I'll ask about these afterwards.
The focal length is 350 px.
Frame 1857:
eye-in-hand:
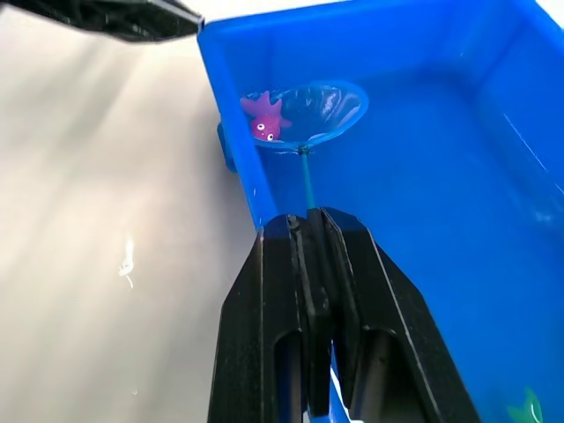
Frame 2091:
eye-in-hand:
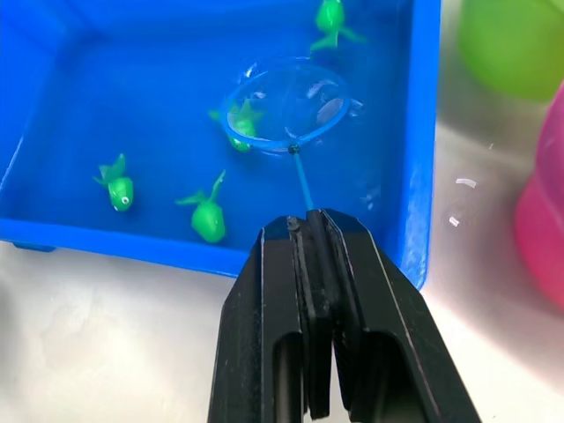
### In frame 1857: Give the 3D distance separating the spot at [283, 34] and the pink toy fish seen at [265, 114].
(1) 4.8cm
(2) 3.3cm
(1)

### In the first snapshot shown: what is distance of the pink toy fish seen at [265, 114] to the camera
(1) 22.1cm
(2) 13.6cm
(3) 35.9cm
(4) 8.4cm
(1)

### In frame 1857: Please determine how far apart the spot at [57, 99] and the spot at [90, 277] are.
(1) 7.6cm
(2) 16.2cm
(2)

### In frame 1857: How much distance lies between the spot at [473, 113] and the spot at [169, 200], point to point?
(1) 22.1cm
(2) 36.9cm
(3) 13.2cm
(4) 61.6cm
(1)

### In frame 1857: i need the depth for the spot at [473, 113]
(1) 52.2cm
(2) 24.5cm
(2)

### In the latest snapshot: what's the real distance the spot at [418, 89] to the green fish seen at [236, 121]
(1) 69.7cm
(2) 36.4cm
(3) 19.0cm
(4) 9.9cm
(4)

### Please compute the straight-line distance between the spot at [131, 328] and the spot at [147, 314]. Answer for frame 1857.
1.1cm

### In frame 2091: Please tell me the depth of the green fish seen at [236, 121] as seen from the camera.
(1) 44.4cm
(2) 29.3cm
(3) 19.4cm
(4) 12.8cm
(3)

